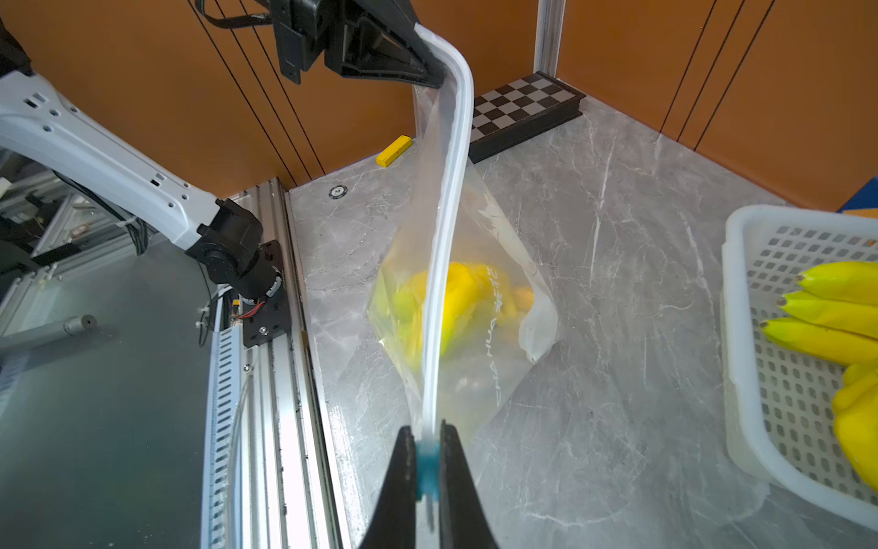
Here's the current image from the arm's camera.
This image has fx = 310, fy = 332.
In the pointing direction, the distance still to close between the jaws and the white basket at <782, 385> is 0.171 meters.
The side-to-side move that centers the gripper on the white basket at <782, 385> is 0.358 meters right.
